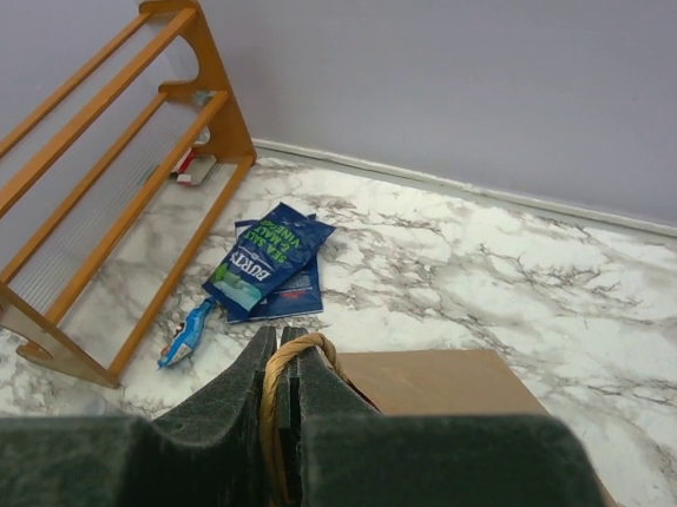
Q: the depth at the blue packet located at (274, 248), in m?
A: 0.677 m
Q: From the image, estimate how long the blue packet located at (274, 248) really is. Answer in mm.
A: 179 mm
